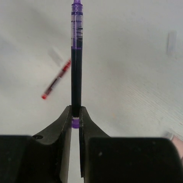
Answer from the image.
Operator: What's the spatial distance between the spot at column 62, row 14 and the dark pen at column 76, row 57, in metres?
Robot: about 0.258 m
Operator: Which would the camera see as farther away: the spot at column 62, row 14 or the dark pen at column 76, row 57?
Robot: the spot at column 62, row 14
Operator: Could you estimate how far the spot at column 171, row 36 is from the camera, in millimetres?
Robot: about 276 mm
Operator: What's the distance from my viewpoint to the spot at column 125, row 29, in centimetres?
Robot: about 29.6 cm
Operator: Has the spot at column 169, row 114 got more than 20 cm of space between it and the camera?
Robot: yes
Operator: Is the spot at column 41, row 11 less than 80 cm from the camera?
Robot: yes
